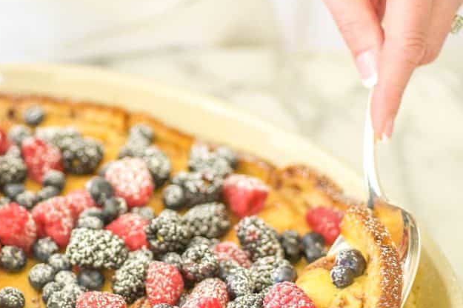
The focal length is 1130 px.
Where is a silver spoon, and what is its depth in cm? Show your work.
Pixel: (382, 203)
Edge pixels: (370, 89), (403, 306)
Apparent span = √((403 - 370)² + (306 - 89)²) = 219 px
Physical span ≈ 9.6 cm
Distance from the camera = focal length × physical span / apparent span = 1130 × 9.6 / 219 = 49.5 cm
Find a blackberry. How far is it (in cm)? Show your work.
Pixel: (95, 249)
Edge pixels: (68, 244), (127, 254)
Apparent span = √((127 - 68)² + (254 - 244)²) = 60 px
Physical span ≈ 2.7 cm
Distance from the camera = focal length × physical span / apparent span = 1130 × 2.7 / 60 = 50.9 cm
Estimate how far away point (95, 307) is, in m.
0.478
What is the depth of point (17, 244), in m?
0.522
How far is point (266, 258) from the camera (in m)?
0.513
